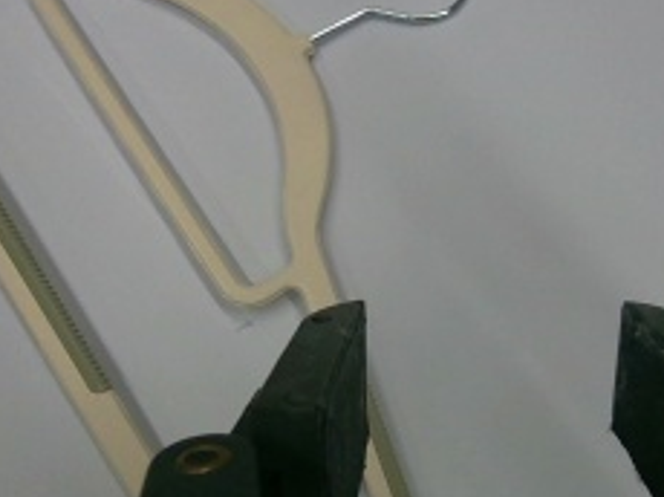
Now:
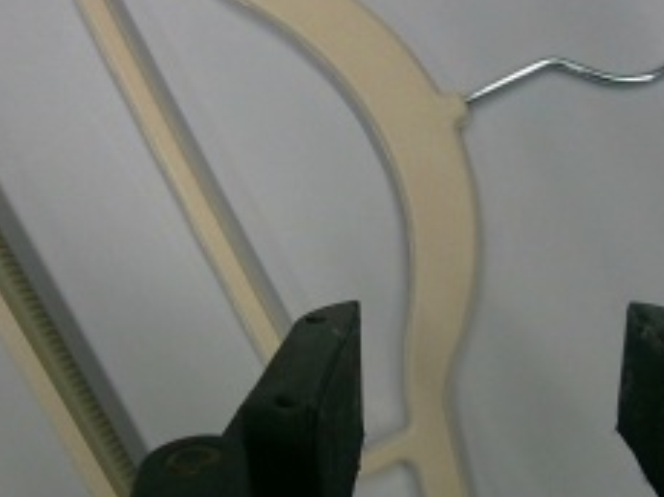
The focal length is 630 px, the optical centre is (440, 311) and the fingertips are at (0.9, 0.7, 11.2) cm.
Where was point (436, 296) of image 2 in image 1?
[303, 162]
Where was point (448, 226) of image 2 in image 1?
[308, 121]
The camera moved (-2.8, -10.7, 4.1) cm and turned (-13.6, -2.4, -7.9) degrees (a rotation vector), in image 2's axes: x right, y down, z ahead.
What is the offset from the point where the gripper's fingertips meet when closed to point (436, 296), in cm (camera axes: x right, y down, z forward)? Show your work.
Same point in image 1: (303, 162)
Lens distortion: small
Corrected for the turn = (303, 162) rotated by (13.6, 2.4, 7.9) degrees = (353, -24)
Parallax in y = -24 - 296 = -320 px
Pixels from centre = -24 - 311 = -335 px
Depth = (focal length * move down - pixels from centre * move ahead) / parallax = (630 * (-10.7) - (-335) * 4.1) / (-320) = (-6741 - (-1373.5)) / (-320) = -5367.5 / (-320) = 16.8 cm
Right of the camera = (x - centre x) * depth / focal length = (436 - 440) * 16.8 / 630 = -0.1 cm
Down from the camera = (y - centre y) * depth / focal length = (296 - 311) * 16.8 / 630 = -0.4 cm
From the fingertips = (right, down, depth) - fingertips = (-0.1, -0.4, 16.8) - (0.9, 0.7, 11.2) = (-1.0, -1.1, 5.6) cm
Between the fingers? no
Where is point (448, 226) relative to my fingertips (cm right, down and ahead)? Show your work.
Same point in image 1: (308, 121)
Lens distortion: small
Corrected for the turn = (308, 121) rotated by (13.6, 2.4, 7.9) degrees = (363, -73)
Parallax in y = -73 - 226 = -299 px
Pixels from centre = -73 - 311 = -384 px
Depth = (focal length * move down - pixels from centre * move ahead) / parallax = (630 * (-10.7) - (-384) * 4.1) / (-299) = (-6741 - (-1574.4)) / (-299) = -5166.6 / (-299) = 17.3 cm
Right of the camera = (x - centre x) * depth / focal length = (448 - 440) * 17.3 / 630 = 0.2 cm
Down from the camera = (y - centre y) * depth / focal length = (226 - 311) * 17.3 / 630 = -2.3 cm
From the fingertips = (right, down, depth) - fingertips = (0.2, -2.3, 17.3) - (0.9, 0.7, 11.2) = (-0.7, -3.0, 6.1) cm
Between the fingers? no
